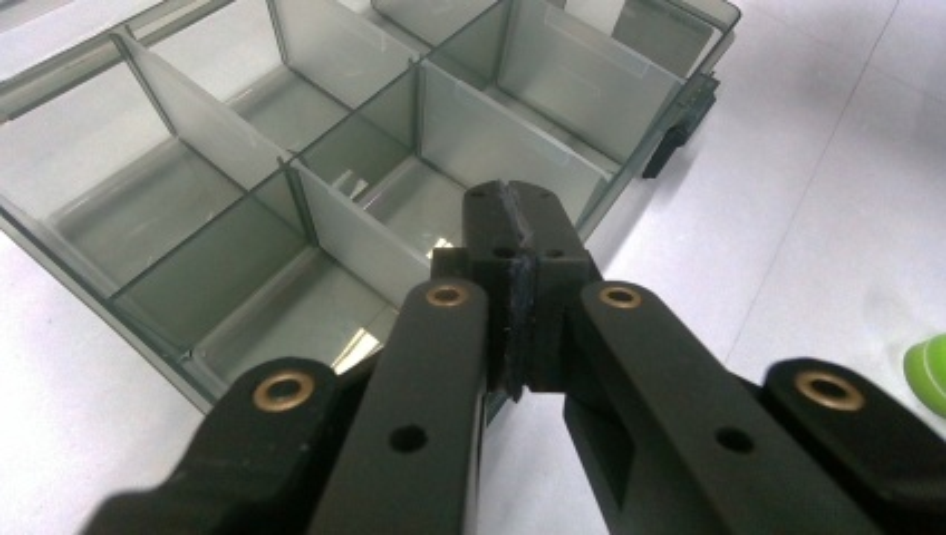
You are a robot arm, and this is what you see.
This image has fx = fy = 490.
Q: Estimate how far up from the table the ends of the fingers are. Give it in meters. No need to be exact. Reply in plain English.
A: The drop is 0.04m.
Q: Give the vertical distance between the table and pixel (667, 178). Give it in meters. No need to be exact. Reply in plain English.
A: It's 0.00m up.
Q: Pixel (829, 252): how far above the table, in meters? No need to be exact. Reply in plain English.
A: Its height is 0.00m.
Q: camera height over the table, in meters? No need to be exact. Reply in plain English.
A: It's 0.14m up.
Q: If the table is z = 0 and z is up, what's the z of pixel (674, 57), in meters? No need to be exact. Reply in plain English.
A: It's 0.02m up.
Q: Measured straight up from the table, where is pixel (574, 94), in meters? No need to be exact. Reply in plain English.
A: It's 0.02m up.
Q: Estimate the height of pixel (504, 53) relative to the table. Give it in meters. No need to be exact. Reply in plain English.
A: Its height is 0.02m.
